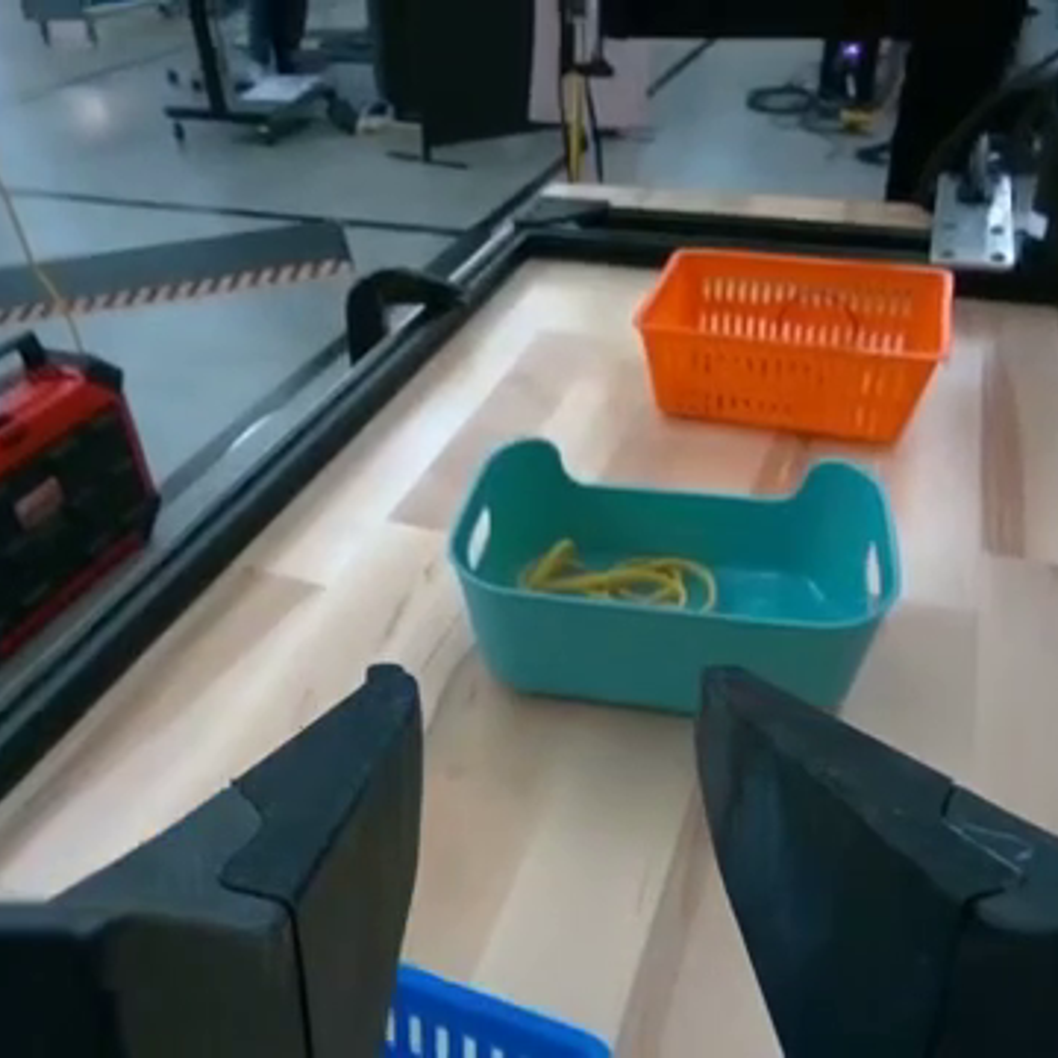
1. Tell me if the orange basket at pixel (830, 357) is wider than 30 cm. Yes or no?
no
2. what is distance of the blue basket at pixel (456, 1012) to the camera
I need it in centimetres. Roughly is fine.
Close to 21 cm.
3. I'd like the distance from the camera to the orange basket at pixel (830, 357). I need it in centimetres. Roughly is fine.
I'd say 46 cm.
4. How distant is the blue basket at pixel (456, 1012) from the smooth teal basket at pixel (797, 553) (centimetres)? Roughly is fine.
It comes to 24 cm.
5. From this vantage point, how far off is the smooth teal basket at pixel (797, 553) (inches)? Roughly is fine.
Estimated at 15 in.
